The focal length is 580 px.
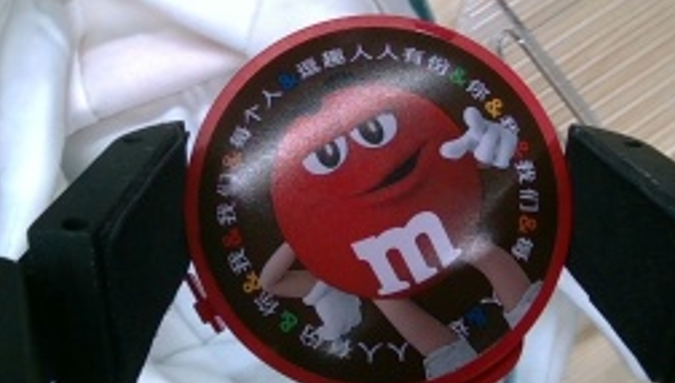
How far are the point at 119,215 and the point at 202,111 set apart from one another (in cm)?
24.8

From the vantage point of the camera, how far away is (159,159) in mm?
92

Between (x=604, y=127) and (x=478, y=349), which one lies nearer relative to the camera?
(x=478, y=349)

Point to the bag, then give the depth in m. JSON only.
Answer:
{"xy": [116, 84], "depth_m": 0.293}

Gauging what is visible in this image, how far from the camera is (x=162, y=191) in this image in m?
0.089

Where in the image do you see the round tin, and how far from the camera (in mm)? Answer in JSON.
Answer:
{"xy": [379, 204], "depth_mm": 96}

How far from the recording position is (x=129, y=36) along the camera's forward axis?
0.996 ft

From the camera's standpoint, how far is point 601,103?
0.306 m

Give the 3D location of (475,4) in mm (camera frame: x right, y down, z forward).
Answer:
(76, -104, 316)

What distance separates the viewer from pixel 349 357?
95mm

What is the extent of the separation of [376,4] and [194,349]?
19.1 cm

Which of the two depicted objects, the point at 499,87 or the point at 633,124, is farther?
the point at 633,124

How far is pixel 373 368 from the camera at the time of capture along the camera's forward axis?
0.312 feet

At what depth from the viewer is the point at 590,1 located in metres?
0.314

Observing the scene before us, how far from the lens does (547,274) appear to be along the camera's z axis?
0.096 metres

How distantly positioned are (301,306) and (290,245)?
1.0 cm

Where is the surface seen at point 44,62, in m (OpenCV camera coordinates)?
(-0.141, -0.062, 0.273)

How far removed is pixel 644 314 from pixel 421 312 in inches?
1.28
